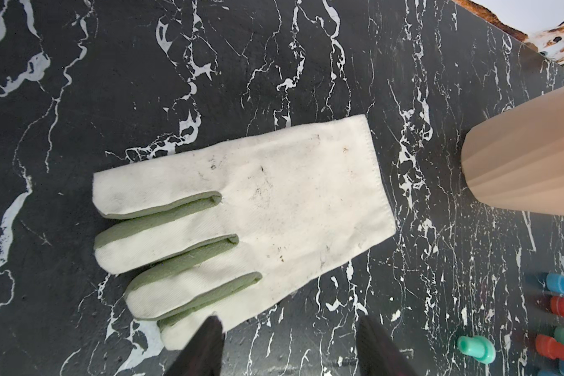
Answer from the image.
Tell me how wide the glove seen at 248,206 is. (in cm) 13.6 centimeters.
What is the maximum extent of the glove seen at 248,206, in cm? 25.7 centimeters.
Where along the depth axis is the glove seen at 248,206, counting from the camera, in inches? 9.2 inches.
